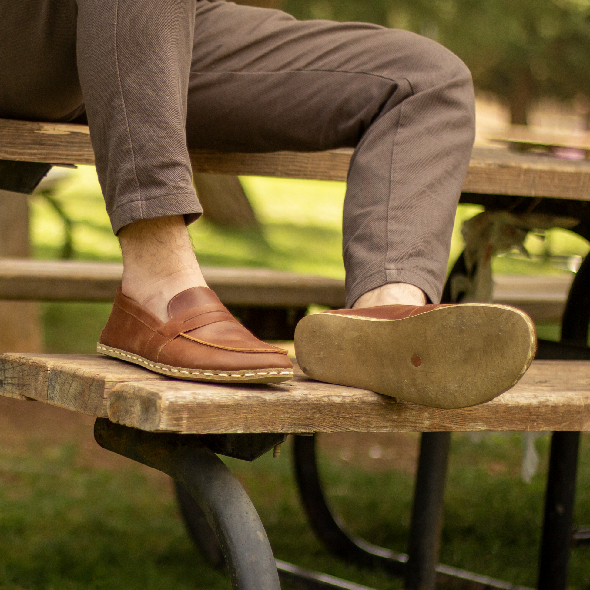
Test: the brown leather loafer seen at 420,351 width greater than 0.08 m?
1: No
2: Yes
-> 2
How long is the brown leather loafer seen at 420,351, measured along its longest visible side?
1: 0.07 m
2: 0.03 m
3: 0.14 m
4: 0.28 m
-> 4
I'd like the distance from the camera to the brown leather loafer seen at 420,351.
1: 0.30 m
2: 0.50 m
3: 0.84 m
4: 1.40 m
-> 4
